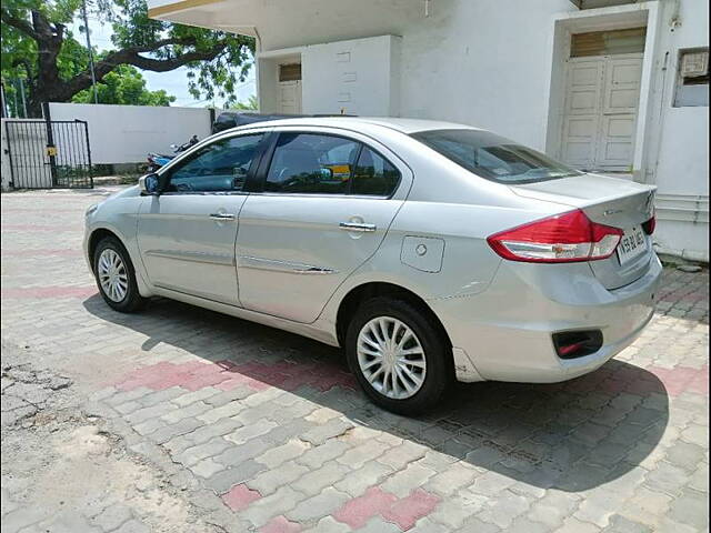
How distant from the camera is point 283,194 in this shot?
395cm

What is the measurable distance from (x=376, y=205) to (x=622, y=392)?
201 centimetres

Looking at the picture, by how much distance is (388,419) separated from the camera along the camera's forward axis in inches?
136

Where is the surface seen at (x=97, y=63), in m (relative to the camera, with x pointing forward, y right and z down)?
(2.50, -1.10, -0.86)

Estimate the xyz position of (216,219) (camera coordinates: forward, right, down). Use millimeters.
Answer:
(4242, -1004, -340)

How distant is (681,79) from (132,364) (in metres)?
6.61

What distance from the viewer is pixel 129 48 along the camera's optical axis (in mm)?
3443

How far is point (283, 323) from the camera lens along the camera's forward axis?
4.04 metres

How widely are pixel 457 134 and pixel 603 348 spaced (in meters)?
1.65

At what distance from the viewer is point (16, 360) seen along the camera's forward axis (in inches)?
162

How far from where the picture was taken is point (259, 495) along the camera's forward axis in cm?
274

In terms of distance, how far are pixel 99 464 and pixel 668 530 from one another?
105 inches

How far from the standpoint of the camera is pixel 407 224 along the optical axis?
10.7ft

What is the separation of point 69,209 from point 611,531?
1197cm

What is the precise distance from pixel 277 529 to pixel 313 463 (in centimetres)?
51

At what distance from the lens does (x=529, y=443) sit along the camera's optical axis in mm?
3189

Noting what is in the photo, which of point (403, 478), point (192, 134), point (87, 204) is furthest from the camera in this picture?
point (192, 134)

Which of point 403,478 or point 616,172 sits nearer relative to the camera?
point 403,478

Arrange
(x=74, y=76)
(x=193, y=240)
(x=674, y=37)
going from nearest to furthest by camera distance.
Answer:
(x=74, y=76) → (x=193, y=240) → (x=674, y=37)

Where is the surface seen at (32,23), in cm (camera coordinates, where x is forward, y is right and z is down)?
(163, -90, -67)

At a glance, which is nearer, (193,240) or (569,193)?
(569,193)

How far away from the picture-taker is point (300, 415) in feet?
11.4
